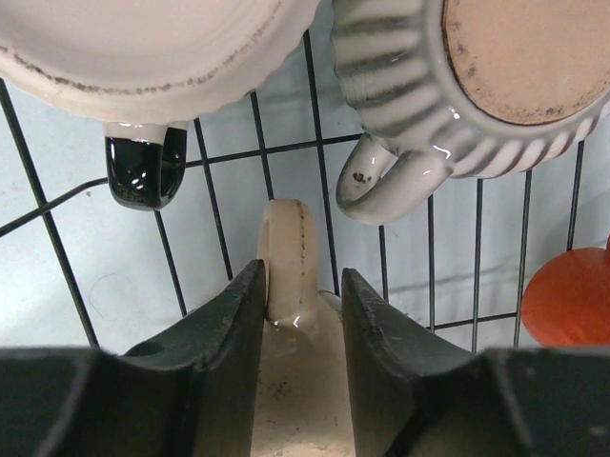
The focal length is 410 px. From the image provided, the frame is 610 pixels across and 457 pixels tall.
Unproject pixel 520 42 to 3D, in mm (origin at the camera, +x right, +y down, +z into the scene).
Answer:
(57, -49, 106)

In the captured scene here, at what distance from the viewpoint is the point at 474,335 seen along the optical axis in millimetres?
258

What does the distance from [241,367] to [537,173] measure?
209 millimetres

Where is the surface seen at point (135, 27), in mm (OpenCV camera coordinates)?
(-33, -39, 79)

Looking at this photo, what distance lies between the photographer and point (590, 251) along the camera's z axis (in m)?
0.217

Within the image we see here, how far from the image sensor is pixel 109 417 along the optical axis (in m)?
0.042

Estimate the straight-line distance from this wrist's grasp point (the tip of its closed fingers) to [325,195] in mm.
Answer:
79

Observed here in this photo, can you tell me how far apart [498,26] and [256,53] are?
0.214ft

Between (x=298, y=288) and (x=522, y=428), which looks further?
(x=298, y=288)

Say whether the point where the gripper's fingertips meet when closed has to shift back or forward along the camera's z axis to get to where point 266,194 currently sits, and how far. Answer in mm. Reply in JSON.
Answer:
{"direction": "forward", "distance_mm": 68}

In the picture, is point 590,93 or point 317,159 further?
point 317,159

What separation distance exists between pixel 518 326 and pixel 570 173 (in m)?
0.097

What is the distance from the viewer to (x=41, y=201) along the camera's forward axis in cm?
20.7

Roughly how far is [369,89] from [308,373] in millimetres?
93

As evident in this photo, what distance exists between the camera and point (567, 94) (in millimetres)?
113

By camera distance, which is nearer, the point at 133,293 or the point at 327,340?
the point at 327,340

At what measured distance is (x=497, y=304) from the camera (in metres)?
0.257

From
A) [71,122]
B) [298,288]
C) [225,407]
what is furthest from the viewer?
[71,122]

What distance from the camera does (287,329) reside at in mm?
141

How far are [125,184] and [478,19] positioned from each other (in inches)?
4.16

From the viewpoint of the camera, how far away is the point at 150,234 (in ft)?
0.713

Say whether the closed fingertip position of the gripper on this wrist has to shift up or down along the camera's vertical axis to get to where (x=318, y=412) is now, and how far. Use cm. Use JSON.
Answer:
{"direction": "down", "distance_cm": 4.2}

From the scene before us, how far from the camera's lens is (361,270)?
0.239m

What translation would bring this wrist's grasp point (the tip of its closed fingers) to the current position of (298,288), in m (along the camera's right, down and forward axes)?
(-0.002, 0.002, -0.009)

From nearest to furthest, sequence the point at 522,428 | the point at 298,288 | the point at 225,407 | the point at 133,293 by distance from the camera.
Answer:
the point at 522,428
the point at 225,407
the point at 298,288
the point at 133,293

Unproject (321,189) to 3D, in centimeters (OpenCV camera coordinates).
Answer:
(0.9, -2.1, 22.0)

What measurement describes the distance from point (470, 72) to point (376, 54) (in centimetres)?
2.6
